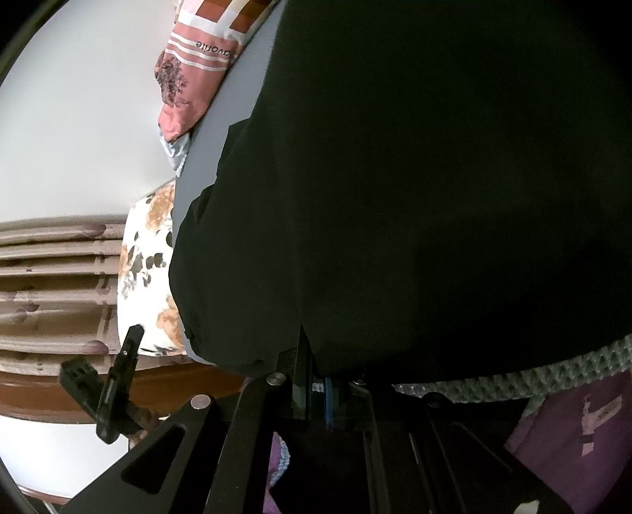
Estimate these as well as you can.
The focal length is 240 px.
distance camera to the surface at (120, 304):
0.670 m
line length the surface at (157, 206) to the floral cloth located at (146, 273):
0.245 m
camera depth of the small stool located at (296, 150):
no small stool in view
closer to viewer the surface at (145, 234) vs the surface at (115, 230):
the surface at (145, 234)
